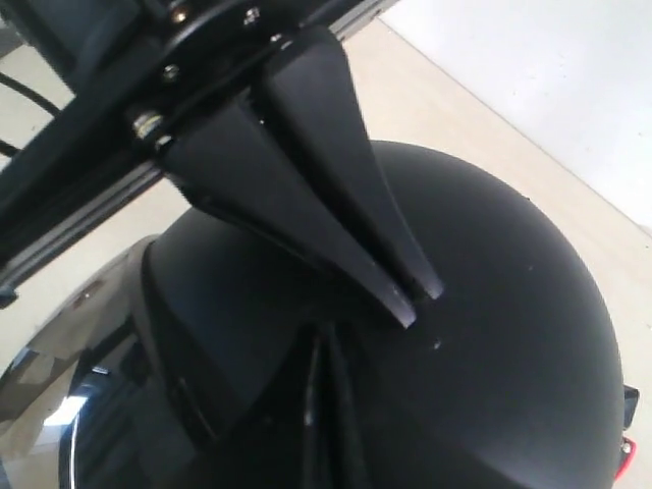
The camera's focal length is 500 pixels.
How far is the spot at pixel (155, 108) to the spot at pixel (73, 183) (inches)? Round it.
About 1 inch.
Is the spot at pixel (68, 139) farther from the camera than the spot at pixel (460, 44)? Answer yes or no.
No.
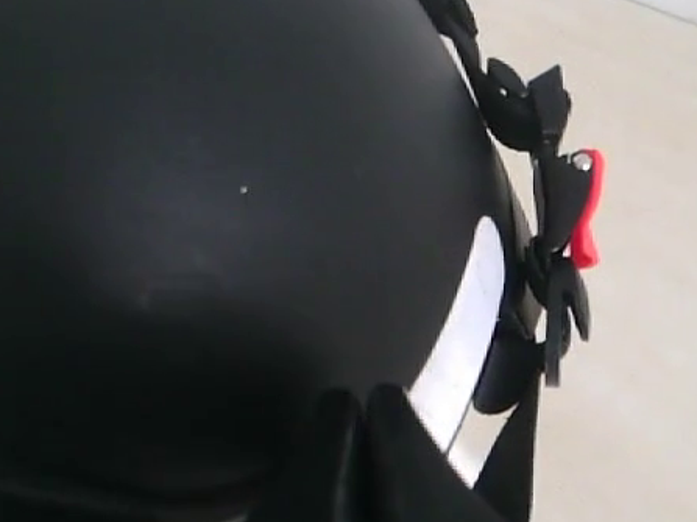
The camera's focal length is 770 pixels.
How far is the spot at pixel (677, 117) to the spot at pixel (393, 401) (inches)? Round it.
About 20 inches.
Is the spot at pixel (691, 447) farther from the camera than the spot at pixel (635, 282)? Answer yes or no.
No.
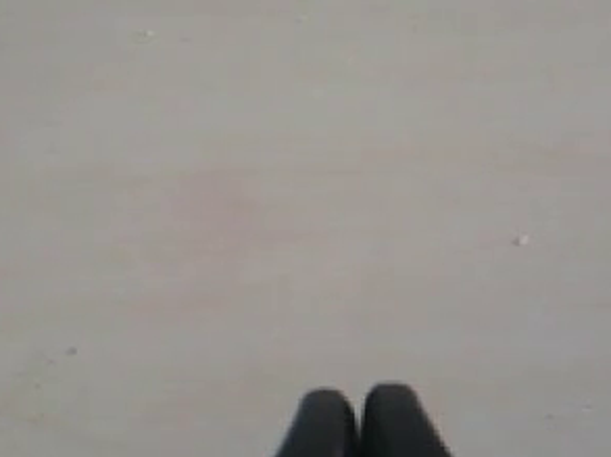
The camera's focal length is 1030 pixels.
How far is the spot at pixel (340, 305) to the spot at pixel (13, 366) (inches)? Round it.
About 5 inches.
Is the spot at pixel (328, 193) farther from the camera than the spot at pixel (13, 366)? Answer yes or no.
Yes.
